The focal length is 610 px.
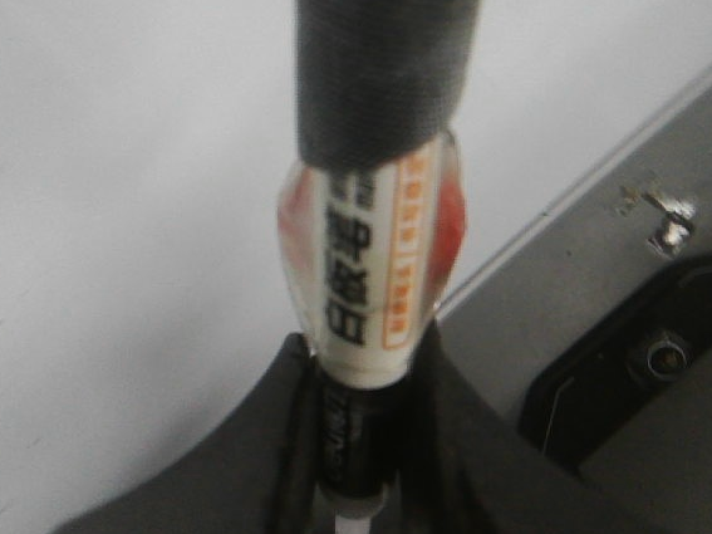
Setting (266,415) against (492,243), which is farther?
(492,243)

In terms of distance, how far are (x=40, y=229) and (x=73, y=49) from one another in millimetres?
69

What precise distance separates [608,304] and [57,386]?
3.235 feet

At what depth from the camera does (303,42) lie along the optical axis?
67 mm

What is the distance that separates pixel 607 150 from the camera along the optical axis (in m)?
0.396

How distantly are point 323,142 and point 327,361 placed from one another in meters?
0.040

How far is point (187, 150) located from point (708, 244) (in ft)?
3.485

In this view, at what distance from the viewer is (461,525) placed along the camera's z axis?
2.90 inches

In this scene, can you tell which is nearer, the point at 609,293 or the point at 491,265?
the point at 491,265

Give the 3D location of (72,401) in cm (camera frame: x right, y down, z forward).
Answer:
(-12.9, 6.1, 28.8)

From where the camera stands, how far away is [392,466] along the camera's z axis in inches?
4.49

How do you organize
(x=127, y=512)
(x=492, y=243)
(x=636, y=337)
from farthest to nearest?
(x=636, y=337), (x=492, y=243), (x=127, y=512)

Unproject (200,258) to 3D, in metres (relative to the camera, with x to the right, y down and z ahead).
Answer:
(-0.070, -0.004, 0.277)

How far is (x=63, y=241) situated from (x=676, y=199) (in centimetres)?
108.2

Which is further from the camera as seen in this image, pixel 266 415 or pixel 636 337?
pixel 636 337

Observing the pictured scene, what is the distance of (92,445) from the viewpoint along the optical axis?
1.026 feet

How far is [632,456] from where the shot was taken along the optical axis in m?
0.804

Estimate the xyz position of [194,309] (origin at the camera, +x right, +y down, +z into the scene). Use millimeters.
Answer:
(-76, 20, 293)

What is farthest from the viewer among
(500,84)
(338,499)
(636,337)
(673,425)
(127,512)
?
(636,337)

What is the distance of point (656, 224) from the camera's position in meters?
1.078

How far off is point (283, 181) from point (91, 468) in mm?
180

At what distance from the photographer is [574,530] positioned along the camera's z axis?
0.065m

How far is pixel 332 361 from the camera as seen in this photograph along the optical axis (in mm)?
97
